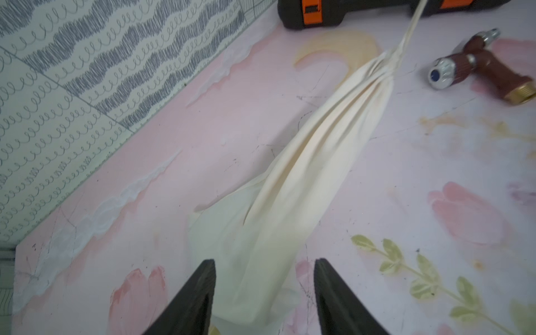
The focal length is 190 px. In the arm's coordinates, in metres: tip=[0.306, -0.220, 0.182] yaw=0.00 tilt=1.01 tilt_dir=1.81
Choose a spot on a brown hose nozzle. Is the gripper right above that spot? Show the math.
Brown hose nozzle: pixel (488, 66)
Spot straight below the gripper: (312, 270)
Error right in the image ~ 0.257 m
Error up in the image ~ 0.220 m
Image right, in the arm's axes = (cos(yaw), sin(yaw)) = (cos(0.00), sin(0.00)) = (1.000, 0.000)
Image up, in the arm's axes = (-sin(yaw), cos(yaw)) = (0.000, 1.000)
Move = error right * image right + error up * image up = 0.257 * (1.000, 0.000) + 0.220 * (0.000, 1.000) = (0.257, 0.220) m
Goal = tip + move = (0.306, -0.220) + (0.257, 0.220) = (0.563, 0.000) m
Length of the move = sqrt(0.257**2 + 0.220**2) = 0.338 m
Lined up (within 0.02 m)? 0.338 >= 0.02, so no
